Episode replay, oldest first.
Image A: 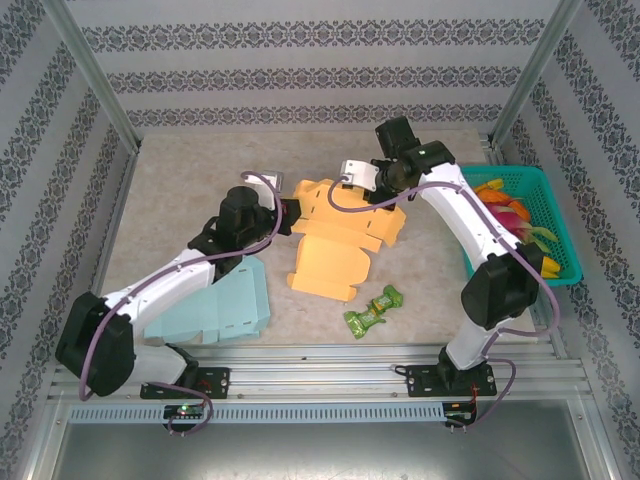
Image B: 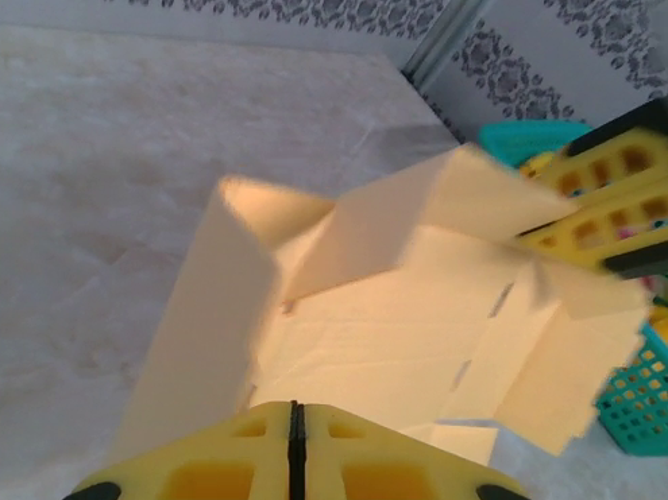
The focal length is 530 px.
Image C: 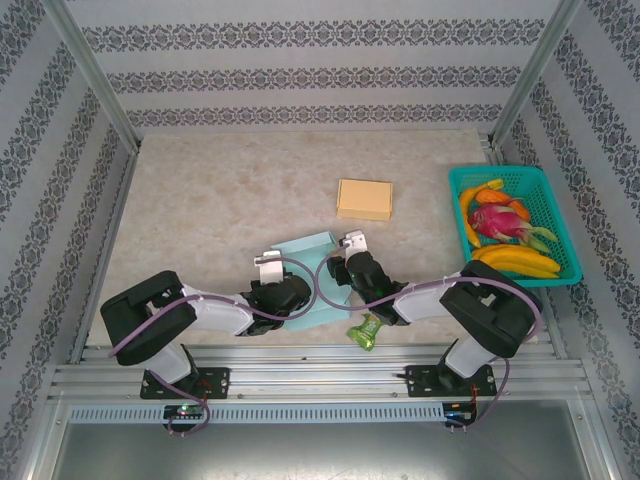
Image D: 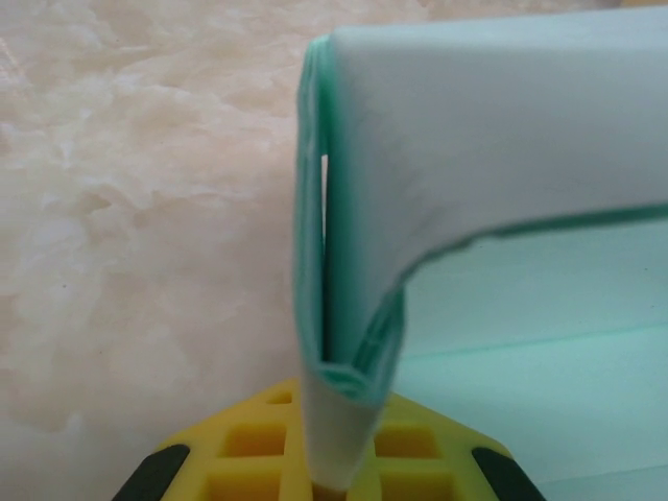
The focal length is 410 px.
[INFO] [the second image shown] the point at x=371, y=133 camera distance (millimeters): 621
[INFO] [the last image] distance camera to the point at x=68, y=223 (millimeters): 156
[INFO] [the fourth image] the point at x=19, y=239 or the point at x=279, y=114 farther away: point at x=279, y=114
